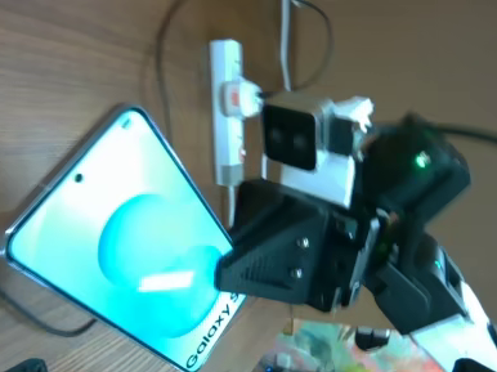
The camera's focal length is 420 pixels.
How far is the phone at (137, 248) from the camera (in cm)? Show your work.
Physical span ≈ 6.7 cm
Edge pixels: (93, 314), (187, 174)
Span in pixels = √((187 - 93)² + (314 - 174)²) = 169 px
Depth = focal length × physical span / span in pixels = 420 × 6.7 / 169 = 16.7 cm
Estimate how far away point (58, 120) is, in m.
0.340
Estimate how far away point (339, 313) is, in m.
1.014
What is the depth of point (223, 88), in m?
0.569
